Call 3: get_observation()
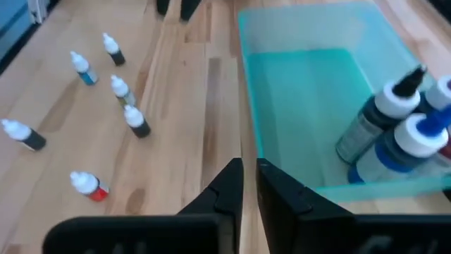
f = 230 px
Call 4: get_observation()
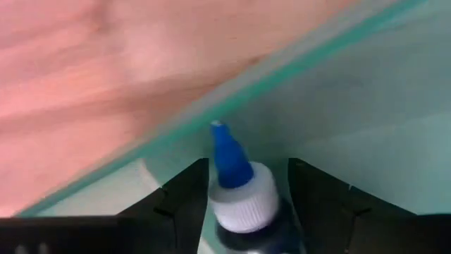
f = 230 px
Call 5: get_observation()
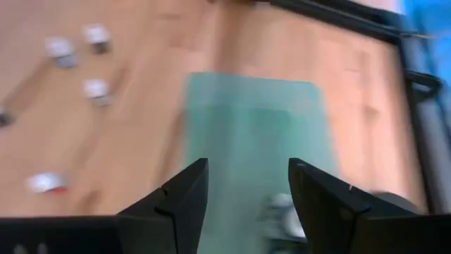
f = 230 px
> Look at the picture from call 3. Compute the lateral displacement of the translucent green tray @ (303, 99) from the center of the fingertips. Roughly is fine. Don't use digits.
Right: eighty-seven millimetres
